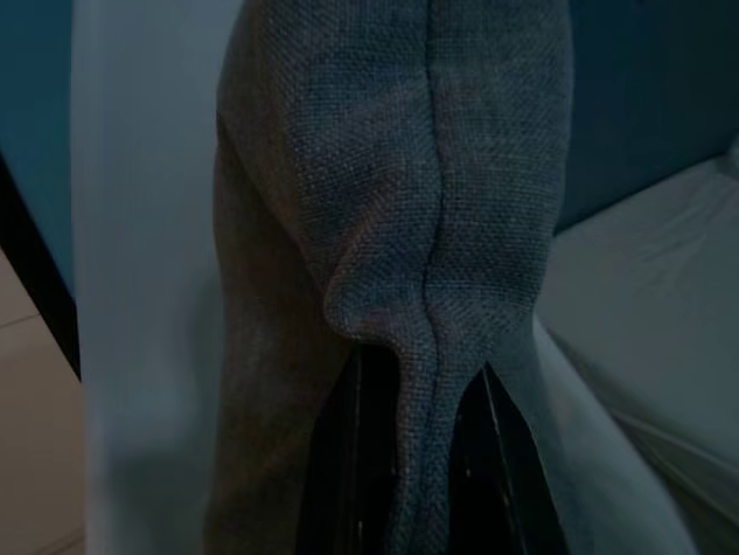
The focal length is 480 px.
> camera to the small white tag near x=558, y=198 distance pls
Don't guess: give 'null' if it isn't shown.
null
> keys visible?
no
> what's the real distance the surface at x=288, y=164 to the fabric near x=430, y=208
Don't guess: give 'null' if it isn't shown.
3.1 cm
> Compute the depth of the surface at x=550, y=145 in camera coordinates.
9.5 cm
